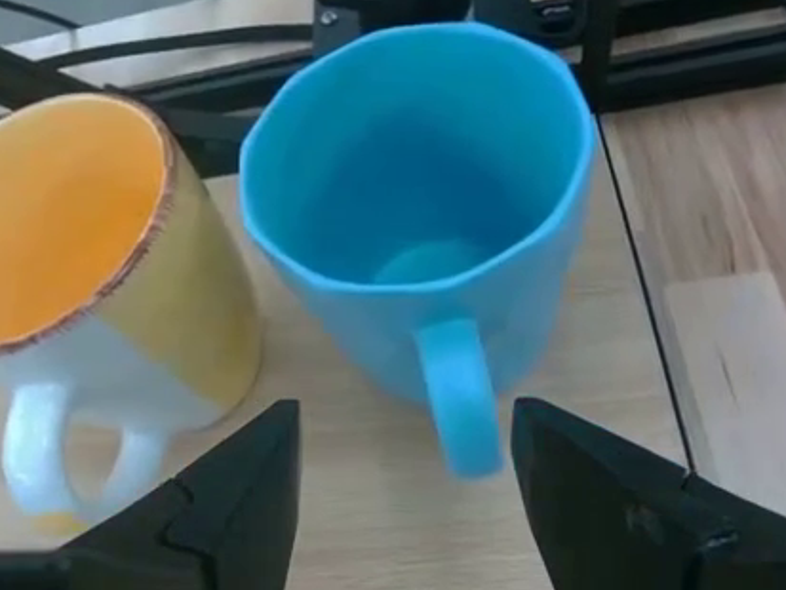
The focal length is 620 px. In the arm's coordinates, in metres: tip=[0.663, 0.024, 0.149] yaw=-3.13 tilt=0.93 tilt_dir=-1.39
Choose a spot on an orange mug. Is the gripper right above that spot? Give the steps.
Orange mug: at (63, 280)
Going straight down, the gripper lands at: (454, 545)
Error right in the image ≈ -0.126 m
Error up in the image ≈ 0.081 m
Image right, in the arm's axes = (cos(yaw), sin(yaw)) = (cos(-3.13), sin(-3.13)) = (-1.000, -0.012)
Image up, in the arm's axes = (-sin(yaw), cos(yaw)) = (0.012, -1.000)
Move = error right × image right + error up × image up = -0.126 × (-1.000, -0.012) + 0.081 × (0.012, -1.000) = (0.127, -0.079) m
New position = tip + move = (0.663, 0.024) + (0.127, -0.079) = (0.790, -0.055) m
Distance to move = √(0.127² + (-0.079)²) = 0.150 m
Lined up (within 0.02 m)? 0.150 ≥ 0.02, so no
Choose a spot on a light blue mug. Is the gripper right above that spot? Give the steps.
Light blue mug: at (417, 208)
Going straight down, the gripper lands at: (454, 545)
Error right in the image ≈ -0.001 m
Error up in the image ≈ 0.107 m
Image right, in the arm's axes = (cos(yaw), sin(yaw)) = (cos(-3.13), sin(-3.13)) = (-1.000, -0.012)
Image up, in the arm's axes = (-sin(yaw), cos(yaw)) = (0.012, -1.000)
Move = error right × image right + error up × image up = -0.001 × (-1.000, -0.012) + 0.107 × (0.012, -1.000) = (0.002, -0.107) m
New position = tip + move = (0.663, 0.024) + (0.002, -0.107) = (0.665, -0.083) m
Distance to move = √(0.002² + (-0.107)²) = 0.107 m
Lined up (within 0.02 m)? 0.107 ≥ 0.02, so no
